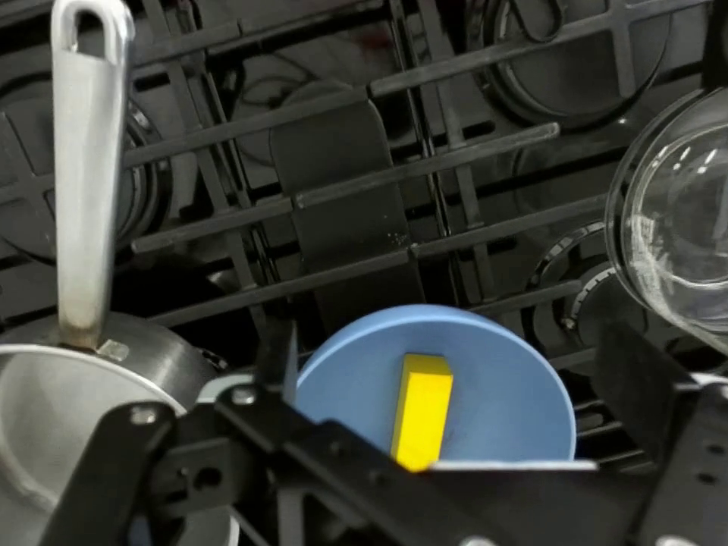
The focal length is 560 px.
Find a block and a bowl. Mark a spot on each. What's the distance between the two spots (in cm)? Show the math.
Block: pixel (424, 410), depth ≈ 34.1 cm
Bowl: pixel (505, 393), depth ≈ 34.6 cm
Difference across the image ≈ 5.2 cm
Depth difference = 34.6 − 34.1 = 0.5 cm
Distance = √(difference across the image² + depth difference²) = √(5.2² + 0.5²) = 5.2 cm
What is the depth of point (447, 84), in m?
0.323
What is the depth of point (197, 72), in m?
0.320
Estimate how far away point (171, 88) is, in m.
0.321
